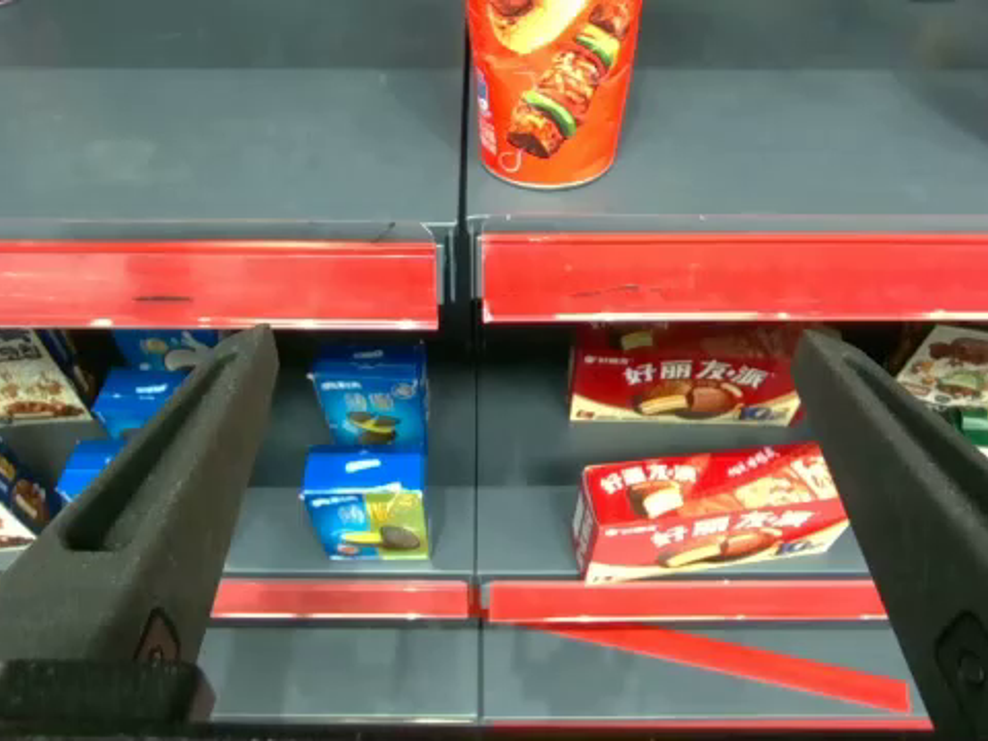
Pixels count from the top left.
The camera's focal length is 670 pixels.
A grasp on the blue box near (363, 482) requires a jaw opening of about 9.2 cm.
